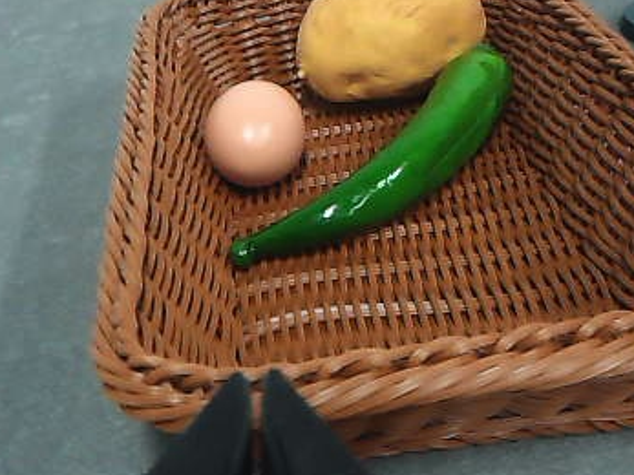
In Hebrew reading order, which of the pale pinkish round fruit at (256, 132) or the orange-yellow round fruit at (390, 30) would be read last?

The pale pinkish round fruit

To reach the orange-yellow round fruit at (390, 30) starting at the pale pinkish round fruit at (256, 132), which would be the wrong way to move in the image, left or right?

Left

